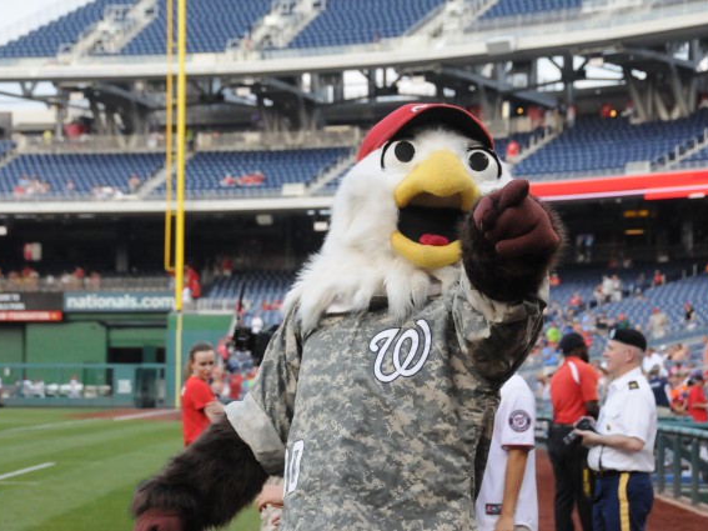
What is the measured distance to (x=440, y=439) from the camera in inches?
99.1

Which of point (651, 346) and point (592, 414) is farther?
point (651, 346)

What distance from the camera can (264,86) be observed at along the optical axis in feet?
113

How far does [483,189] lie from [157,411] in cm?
2654

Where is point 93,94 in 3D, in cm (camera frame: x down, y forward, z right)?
(-510, 3596, -778)

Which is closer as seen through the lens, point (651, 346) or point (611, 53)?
point (651, 346)

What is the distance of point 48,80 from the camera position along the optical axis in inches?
1353

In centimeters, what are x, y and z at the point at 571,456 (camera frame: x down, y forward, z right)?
(131, 829, 149)

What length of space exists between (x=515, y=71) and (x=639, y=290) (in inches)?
343

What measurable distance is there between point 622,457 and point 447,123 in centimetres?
385

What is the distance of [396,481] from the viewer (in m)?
2.50

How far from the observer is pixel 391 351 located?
2.58 meters

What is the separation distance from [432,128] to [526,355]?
2.24ft

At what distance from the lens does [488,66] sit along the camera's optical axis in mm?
34316

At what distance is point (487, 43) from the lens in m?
30.0

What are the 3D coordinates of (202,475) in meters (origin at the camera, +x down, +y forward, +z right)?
(0.49, 2.80, -0.35)

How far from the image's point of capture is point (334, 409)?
8.44 ft

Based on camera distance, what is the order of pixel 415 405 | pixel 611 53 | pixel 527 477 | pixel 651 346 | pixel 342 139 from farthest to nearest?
pixel 342 139 → pixel 611 53 → pixel 651 346 → pixel 527 477 → pixel 415 405

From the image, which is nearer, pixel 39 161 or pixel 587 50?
pixel 587 50

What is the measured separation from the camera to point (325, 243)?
2943 mm

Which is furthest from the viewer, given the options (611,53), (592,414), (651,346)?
(611,53)

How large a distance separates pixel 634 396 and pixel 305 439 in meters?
4.02

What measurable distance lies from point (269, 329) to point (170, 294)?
82.9 feet
